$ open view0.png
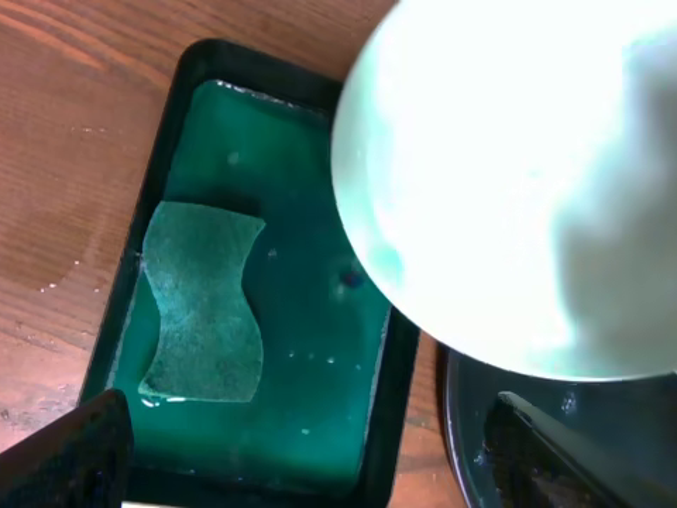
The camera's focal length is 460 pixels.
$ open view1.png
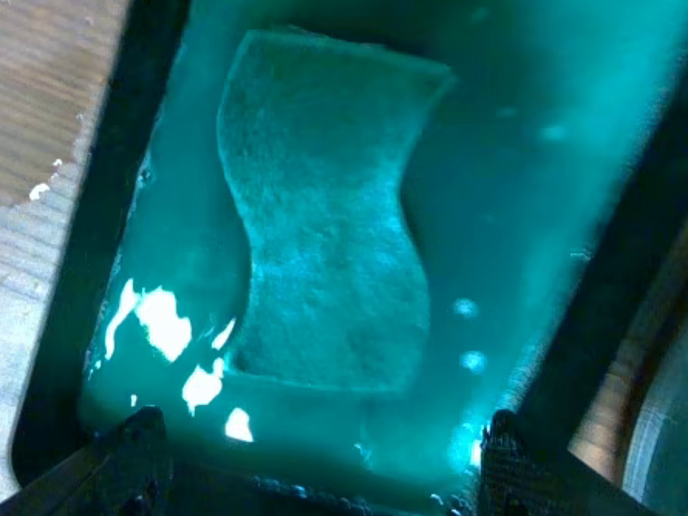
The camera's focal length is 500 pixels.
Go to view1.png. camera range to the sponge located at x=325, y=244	0.163m
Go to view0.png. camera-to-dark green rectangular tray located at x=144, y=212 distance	0.283m
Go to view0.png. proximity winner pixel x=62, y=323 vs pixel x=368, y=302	pixel x=62, y=323
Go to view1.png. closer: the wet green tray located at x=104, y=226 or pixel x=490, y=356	the wet green tray located at x=104, y=226
